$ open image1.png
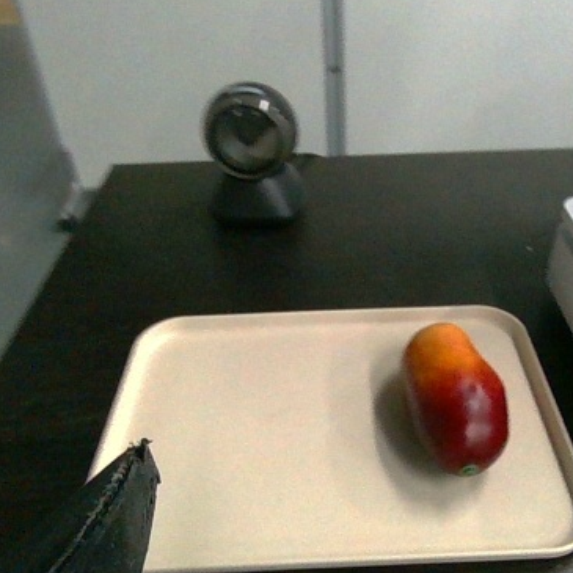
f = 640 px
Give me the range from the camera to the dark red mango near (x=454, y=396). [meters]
About 0.376 m

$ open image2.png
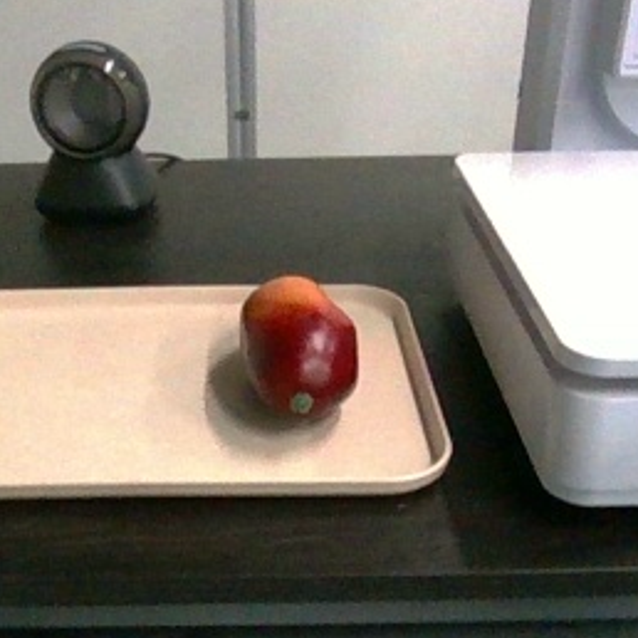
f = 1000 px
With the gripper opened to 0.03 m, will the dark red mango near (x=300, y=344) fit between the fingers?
No

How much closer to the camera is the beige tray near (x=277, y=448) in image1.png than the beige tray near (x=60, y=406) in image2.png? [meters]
0.128 m

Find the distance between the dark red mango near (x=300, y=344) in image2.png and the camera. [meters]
About 0.499 m

